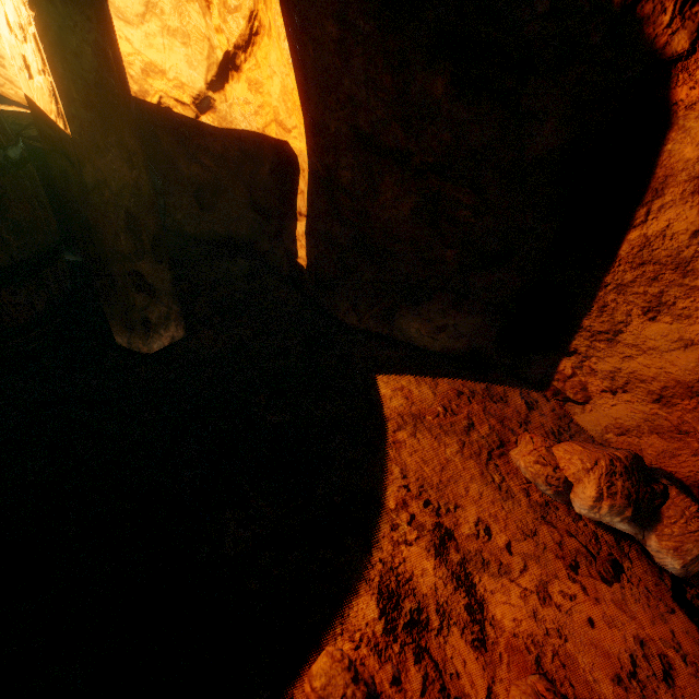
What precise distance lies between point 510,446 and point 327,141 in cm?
147

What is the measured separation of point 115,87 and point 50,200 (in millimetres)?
761

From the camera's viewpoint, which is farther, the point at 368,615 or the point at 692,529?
the point at 692,529

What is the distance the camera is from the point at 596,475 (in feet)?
3.88

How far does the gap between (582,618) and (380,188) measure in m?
1.56

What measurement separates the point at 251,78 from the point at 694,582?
262 cm

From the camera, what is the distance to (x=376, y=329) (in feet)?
6.02

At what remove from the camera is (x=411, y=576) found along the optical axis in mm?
1011

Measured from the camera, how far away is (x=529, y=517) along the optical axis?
1210 mm

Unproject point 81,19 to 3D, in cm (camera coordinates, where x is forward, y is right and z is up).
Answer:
(99, -76, 94)

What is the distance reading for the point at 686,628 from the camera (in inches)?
40.5

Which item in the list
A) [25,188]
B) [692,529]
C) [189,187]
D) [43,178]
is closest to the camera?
[692,529]

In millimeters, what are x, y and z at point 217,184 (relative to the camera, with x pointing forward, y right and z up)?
(2180, -821, 1032)

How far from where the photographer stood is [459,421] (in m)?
1.47

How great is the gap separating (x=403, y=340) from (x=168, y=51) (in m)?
1.85

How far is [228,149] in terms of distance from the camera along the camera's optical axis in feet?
6.54

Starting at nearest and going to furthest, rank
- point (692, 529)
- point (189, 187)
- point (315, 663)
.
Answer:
point (315, 663)
point (692, 529)
point (189, 187)

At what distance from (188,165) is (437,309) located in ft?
5.80

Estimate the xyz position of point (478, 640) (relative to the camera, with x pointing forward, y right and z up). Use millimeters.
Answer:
(923, 342, -769)

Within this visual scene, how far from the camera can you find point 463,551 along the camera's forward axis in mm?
1108

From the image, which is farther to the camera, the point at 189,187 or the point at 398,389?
the point at 189,187

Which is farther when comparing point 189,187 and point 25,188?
point 189,187

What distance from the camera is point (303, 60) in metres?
1.29
